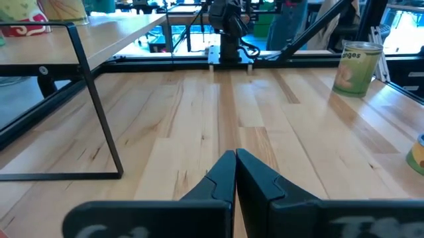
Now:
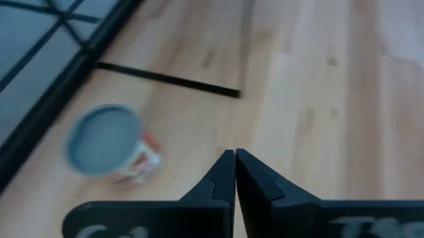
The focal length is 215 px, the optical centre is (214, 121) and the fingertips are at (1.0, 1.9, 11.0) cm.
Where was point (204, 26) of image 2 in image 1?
[97, 130]
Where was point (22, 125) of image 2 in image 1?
out of view
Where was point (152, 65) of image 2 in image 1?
[35, 167]
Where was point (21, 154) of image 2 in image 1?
out of view
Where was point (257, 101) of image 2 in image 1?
[137, 178]
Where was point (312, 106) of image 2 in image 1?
[186, 170]
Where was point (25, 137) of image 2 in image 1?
out of view
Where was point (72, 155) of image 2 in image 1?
out of view
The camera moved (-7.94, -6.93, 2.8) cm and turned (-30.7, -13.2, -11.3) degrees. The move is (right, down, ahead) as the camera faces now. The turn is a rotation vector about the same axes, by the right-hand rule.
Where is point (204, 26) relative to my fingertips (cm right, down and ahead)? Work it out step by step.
Same point in image 1: (97, 130)
Lens distortion: small
Corrected for the turn = (97, 130) rotated by (30.7, 13.2, 11.3) degrees = (155, -10)
Shift in x = 155 - 204 = -49 px
Pixels from centre = 155 - 214 = -59 px
Depth = (focal length * move right - pixels from centre * move ahead) / shift = (215 * (-7.94) - (-59) * 2.8) / (-49) = (-1707.1 - (-165.2)) / (-49) = -1541.9 / (-49) = 31.5 cm
Right of the camera = (x - centre x) * depth / focal length = (204 - 214) * 31.5 / 215 = -1.5 cm
Down from the camera = (y - centre y) * depth / focal length = (26 - 121) * 31.5 / 215 = -13.9 cm
Offset = (right, down, depth) - fingertips = (-1.5, -13.9, 31.5) - (1.0, 1.9, 11.0) = (-2.5, -15.8, 20.5) cm
Would the fingertips close on that exact spot? no
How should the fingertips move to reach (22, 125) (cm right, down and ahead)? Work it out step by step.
Same point in image 1: out of view, so can't triangulate
Depth by eye: about 23.4 cm
Right of the camera: about -21.1 cm
Down from the camera: about 0.4 cm
Offset = (right, down, depth) - fingertips = (-21.1, 0.4, 23.4) - (1.0, 1.9, 11.0) = (-22.1, -1.5, 12.4) cm
Would the fingertips close on that exact spot? no
